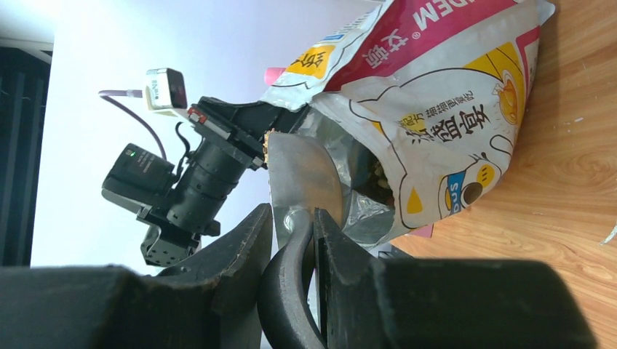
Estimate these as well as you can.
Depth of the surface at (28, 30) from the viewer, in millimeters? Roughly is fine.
1556 millimeters.
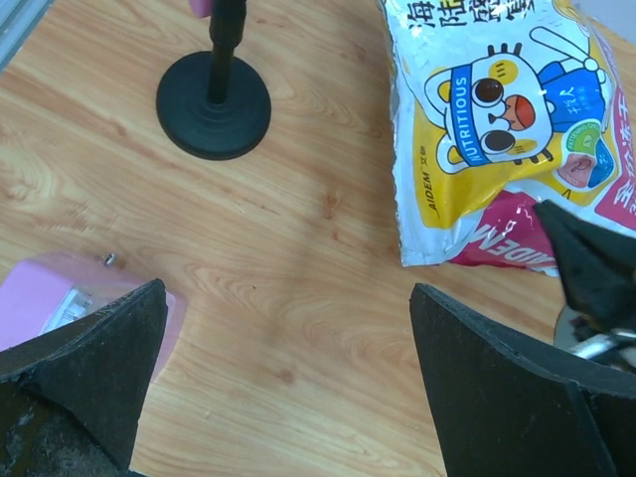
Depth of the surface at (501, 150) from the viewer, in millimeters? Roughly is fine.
351 millimeters.
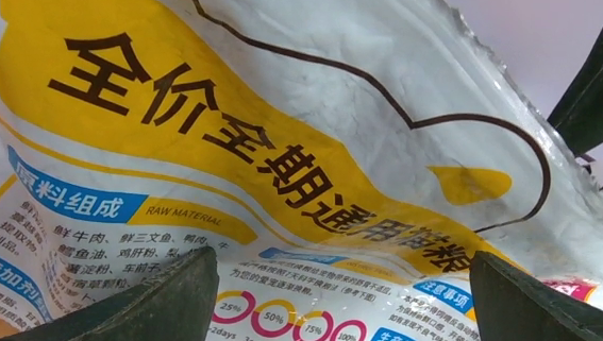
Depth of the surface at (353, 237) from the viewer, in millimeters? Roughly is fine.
135 millimeters.
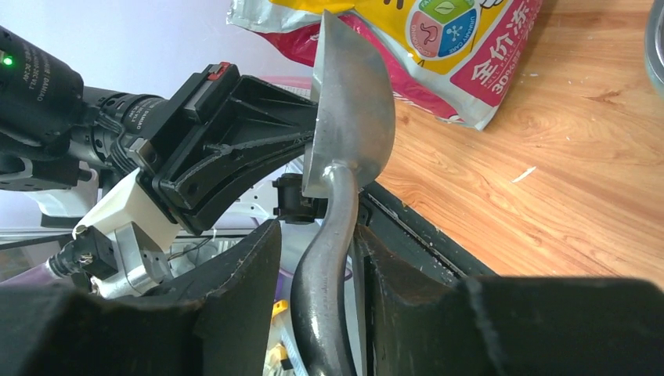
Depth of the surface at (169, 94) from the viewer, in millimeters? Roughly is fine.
733 millimeters.
